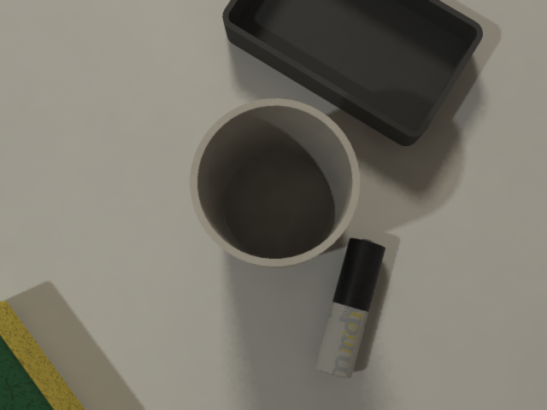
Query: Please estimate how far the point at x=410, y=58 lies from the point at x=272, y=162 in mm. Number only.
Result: 91
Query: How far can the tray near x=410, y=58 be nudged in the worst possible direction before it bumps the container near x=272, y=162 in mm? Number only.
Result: 30
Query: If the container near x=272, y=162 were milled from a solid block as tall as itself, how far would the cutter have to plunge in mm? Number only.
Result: 78
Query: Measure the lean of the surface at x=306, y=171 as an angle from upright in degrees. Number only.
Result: 90
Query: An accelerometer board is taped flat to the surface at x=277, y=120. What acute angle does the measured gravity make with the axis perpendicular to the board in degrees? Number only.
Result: 89
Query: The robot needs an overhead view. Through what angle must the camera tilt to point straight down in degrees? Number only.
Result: 7
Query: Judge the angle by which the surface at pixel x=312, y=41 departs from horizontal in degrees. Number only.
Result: 0
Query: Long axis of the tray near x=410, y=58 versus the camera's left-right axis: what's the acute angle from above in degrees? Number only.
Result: 32
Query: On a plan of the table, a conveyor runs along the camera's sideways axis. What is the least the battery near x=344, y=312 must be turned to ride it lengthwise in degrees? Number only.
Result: 74
